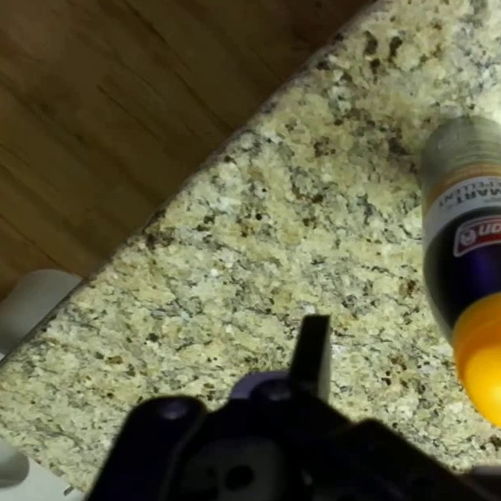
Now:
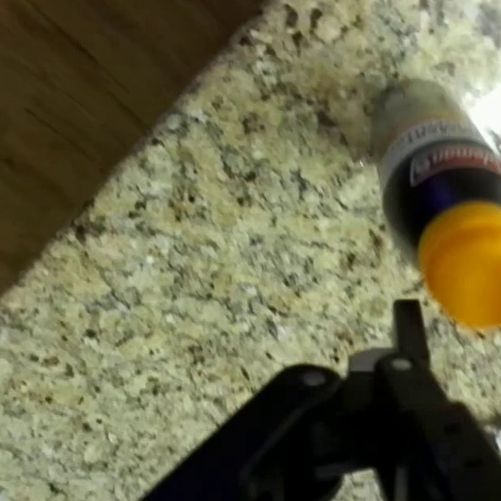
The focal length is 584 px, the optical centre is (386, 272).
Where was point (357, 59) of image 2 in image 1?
[433, 89]
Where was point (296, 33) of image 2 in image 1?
[374, 60]
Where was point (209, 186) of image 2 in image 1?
[277, 205]
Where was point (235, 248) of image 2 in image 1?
[297, 266]
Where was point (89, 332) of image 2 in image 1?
[152, 336]
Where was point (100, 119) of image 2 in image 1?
[168, 101]
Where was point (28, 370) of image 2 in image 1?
[93, 367]
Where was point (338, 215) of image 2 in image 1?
[401, 242]
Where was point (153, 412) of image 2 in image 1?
hidden
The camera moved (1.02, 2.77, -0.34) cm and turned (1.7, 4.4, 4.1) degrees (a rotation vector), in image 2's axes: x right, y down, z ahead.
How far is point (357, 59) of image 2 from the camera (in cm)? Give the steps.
Match in image 1: (433, 89)
Lens distortion: small
Corrected for the turn = (433, 89) rotated by (-1.7, -4.4, -4.1) degrees = (375, 107)
Parallax in y = 107 - 59 = 48 px
Pixels from centre = 107 - 272 = -165 px
Depth = (focal length * move down - pixels from centre * move ahead) / parallax = (584 * 2.77 - (-165) * (-0.34)) / 48 = (1617.68 - 56.1) / 48 = 1561.58 / 48 = 32.5 cm
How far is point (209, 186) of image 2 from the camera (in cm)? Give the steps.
Match in image 1: (277, 205)
Lens distortion: small
Corrected for the turn = (277, 205) rotated by (-1.7, -4.4, -4.1) degrees = (226, 231)
Parallax in y = 231 - 186 = 45 px
Pixels from centre = 231 - 272 = -41 px
Depth = (focal length * move down - pixels from centre * move ahead) / parallax = (584 * 2.77 - (-41) * (-0.34)) / 45 = (1617.68 - 13.94) / 45 = 1603.74 / 45 = 35.6 cm
